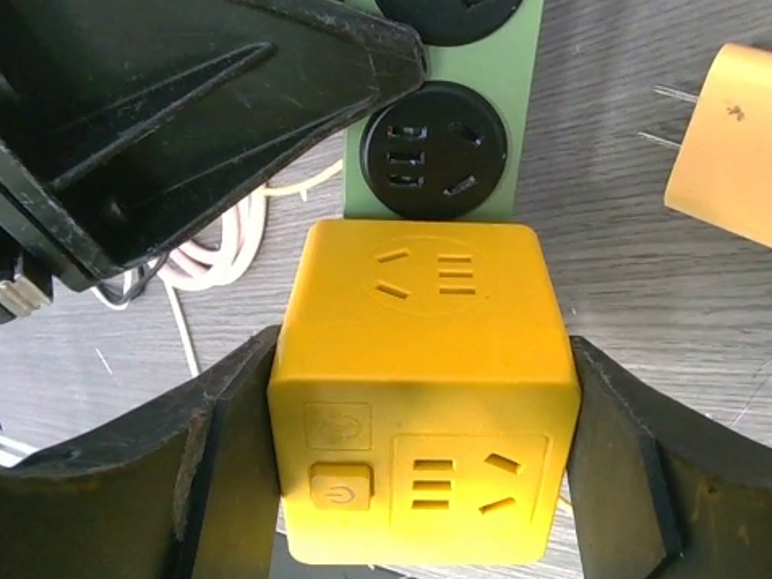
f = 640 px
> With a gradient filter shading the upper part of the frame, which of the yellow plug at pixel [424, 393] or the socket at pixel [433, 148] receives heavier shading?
the socket
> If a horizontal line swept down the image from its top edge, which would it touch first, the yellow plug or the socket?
the socket
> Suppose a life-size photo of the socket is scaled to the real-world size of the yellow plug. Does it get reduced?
no
